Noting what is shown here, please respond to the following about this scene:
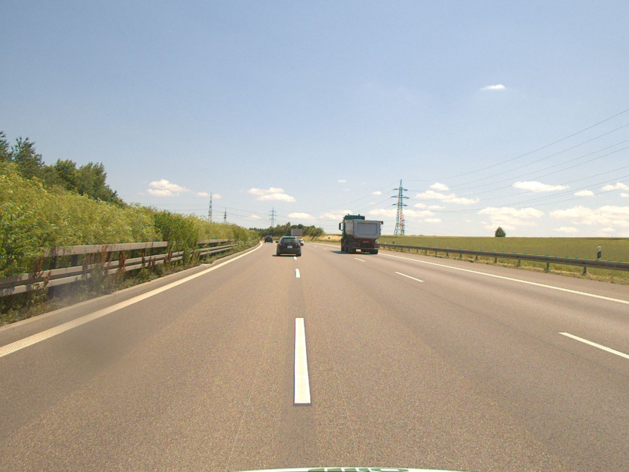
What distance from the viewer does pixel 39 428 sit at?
5.15 meters

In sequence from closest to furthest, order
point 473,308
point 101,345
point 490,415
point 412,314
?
point 490,415
point 101,345
point 412,314
point 473,308

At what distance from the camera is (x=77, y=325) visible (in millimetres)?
11078

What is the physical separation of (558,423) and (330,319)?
23.1ft

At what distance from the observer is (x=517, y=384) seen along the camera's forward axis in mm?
6792

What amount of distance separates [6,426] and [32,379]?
1840 mm

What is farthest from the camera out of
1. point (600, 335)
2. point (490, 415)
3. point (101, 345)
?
point (600, 335)

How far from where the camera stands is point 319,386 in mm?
6665

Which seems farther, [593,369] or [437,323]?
[437,323]

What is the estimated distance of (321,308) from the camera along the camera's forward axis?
46.1 feet

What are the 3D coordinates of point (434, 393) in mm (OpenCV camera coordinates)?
(1206, 1518, 6389)

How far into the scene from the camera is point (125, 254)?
19051mm

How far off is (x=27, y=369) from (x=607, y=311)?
1184 cm

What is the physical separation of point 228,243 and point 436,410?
41.4 metres

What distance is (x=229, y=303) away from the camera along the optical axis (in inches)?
590

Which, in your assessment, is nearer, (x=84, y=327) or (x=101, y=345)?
(x=101, y=345)

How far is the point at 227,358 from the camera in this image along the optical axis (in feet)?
26.8

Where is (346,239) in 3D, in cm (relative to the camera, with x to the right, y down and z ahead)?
(341, 35, 6664)

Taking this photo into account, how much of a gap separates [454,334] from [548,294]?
915cm

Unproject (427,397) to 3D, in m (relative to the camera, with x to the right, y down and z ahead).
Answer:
(1.11, 1.51, 6.22)

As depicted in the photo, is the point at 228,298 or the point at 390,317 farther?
the point at 228,298

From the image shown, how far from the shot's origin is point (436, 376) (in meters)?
7.21

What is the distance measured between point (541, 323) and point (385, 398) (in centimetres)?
660
